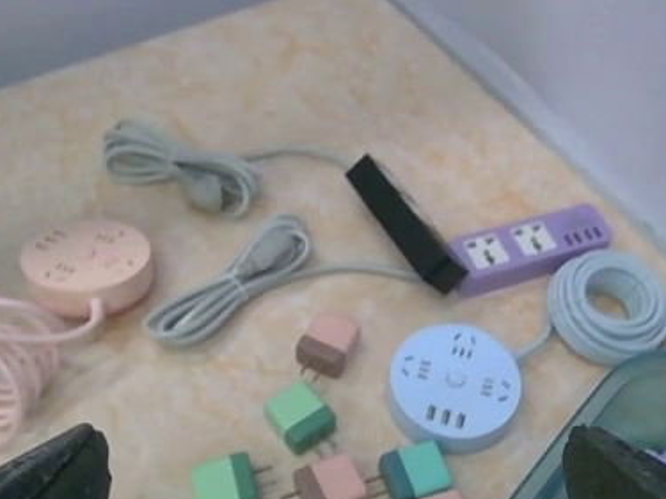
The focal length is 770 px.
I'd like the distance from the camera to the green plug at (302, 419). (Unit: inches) 23.7 in.
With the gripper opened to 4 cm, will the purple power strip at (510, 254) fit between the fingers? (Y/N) N
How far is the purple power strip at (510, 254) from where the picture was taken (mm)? It's roughly 705 mm from the lens.
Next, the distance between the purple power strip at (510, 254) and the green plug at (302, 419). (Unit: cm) roughly 25.2 cm
